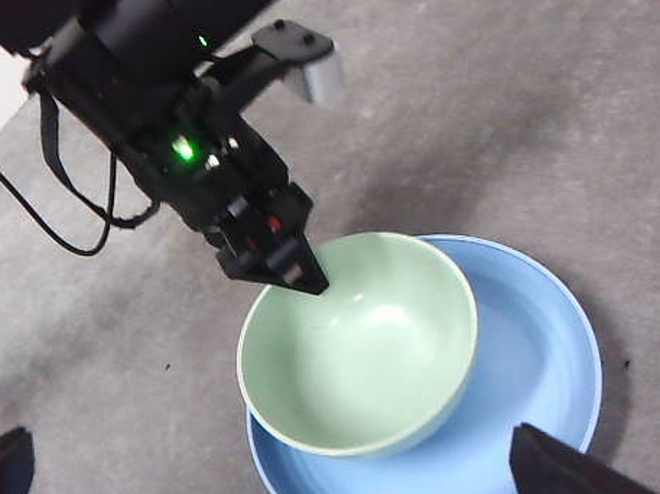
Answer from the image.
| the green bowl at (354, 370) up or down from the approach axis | Down. |
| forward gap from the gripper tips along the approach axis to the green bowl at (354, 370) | 24.5 centimeters. |
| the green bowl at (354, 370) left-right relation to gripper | Right. |
